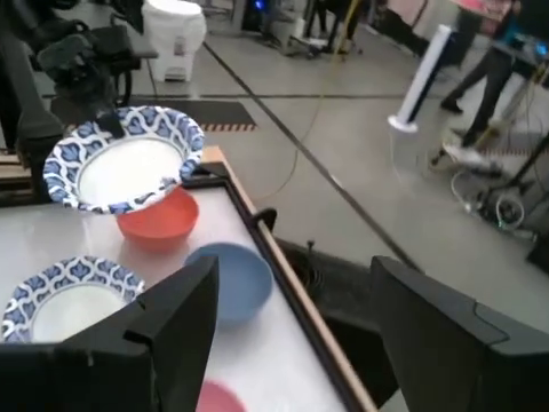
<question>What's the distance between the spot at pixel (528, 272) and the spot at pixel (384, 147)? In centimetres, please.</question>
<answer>Approx. 154.5 cm</answer>
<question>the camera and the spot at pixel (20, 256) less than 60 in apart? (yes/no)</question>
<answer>Yes</answer>
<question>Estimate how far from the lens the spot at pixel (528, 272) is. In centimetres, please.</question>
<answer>Approx. 250.9 cm</answer>
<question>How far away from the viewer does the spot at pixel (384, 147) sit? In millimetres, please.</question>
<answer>Approx. 3492 mm</answer>
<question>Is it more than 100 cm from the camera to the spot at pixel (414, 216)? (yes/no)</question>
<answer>Yes</answer>
